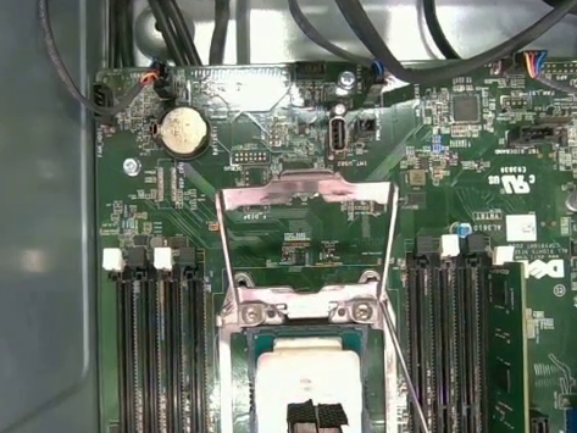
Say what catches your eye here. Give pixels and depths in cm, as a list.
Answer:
- motherboard socket (309, 318): 20.3 cm
- cpu (309, 384): 19.8 cm

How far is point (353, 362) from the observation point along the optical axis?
0.199m

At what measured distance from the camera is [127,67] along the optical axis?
0.229m

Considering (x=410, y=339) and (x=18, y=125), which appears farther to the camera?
(x=410, y=339)

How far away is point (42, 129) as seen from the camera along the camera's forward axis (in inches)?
6.78

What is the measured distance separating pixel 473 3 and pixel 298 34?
0.277 ft

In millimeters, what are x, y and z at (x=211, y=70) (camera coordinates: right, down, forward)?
(-34, -64, 216)

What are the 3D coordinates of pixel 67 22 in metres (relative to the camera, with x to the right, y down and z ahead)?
(-0.089, -0.078, 0.196)

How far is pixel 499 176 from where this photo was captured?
0.694 ft

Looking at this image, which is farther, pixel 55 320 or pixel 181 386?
pixel 181 386

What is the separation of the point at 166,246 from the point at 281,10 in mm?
123

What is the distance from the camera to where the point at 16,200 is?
15.4 cm

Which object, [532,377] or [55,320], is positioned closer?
[55,320]

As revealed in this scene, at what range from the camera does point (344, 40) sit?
0.229 metres

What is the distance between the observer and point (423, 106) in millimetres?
214

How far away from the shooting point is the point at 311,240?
0.689ft

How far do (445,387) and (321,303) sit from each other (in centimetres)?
6.5

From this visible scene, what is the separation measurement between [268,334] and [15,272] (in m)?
0.099
